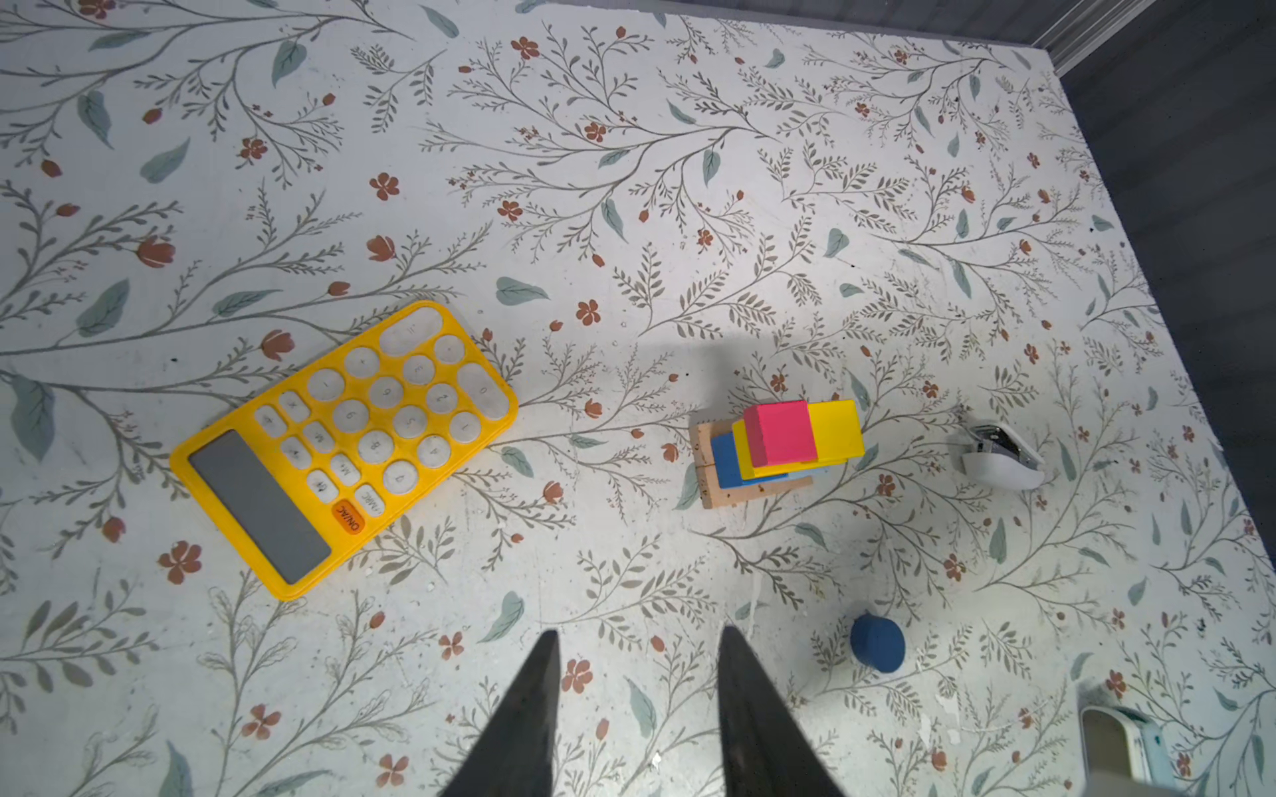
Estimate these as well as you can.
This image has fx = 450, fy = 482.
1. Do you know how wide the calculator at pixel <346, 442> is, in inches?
About 3.4 in, judging by the image.
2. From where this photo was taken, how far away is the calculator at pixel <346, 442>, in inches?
The depth is 9.0 in.
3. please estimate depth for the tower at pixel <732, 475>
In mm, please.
Close to 261 mm.
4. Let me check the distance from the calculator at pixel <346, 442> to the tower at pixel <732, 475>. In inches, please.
About 8.2 in.
